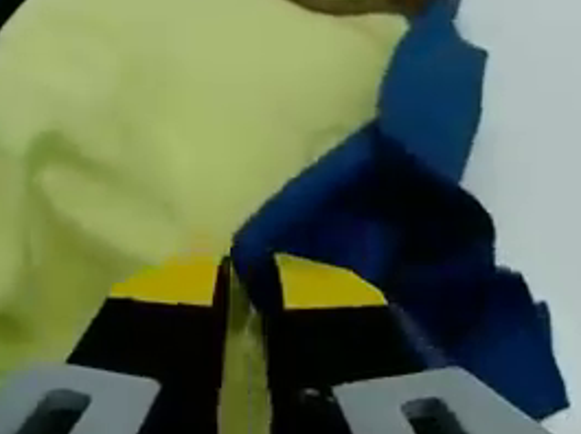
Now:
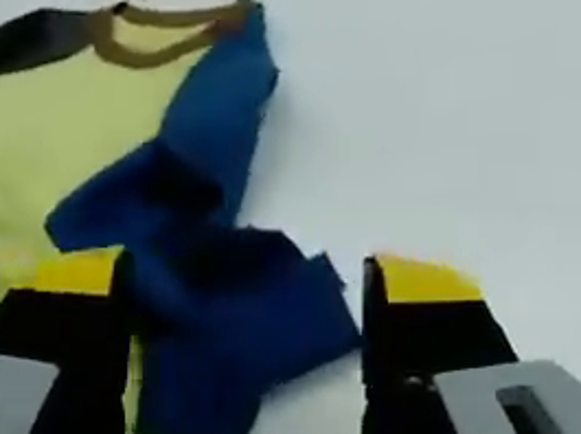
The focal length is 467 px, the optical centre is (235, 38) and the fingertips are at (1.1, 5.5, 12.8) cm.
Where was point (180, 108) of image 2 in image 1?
[398, 90]
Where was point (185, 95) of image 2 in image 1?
[400, 73]
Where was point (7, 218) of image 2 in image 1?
[130, 170]
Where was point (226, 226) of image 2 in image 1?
[488, 261]
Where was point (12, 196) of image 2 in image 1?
[137, 138]
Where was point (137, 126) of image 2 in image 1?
[320, 86]
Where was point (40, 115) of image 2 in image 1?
[179, 28]
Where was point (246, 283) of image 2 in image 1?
[473, 331]
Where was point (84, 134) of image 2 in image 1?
[247, 75]
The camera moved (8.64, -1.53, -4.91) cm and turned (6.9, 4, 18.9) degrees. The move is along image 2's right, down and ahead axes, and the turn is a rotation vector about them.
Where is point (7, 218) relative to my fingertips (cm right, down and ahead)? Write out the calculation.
Match in image 1: (130, 170)
Lens distortion: too large to triangulate
Depth by eye: about 19.6 cm
Right of the camera: about -11.1 cm
Down from the camera: about 8.8 cm
Offset = (right, down, depth) - fingertips = (-11.1, 8.8, 19.6) - (1.1, 5.5, 12.8) = (-12.2, 3.3, 6.8) cm
Would the fingertips close on that exact spot? no
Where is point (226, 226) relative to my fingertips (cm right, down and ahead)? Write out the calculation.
Match in image 1: (488, 261)
Lens distortion: too large to triangulate
Depth by eye: about 16.9 cm
Right of the camera: about -0.3 cm
Down from the camera: about 7.3 cm
Offset = (right, down, depth) - fingertips = (-0.3, 7.3, 16.9) - (1.1, 5.5, 12.8) = (-1.4, 1.8, 4.1) cm
Would the fingertips close on that exact spot? no
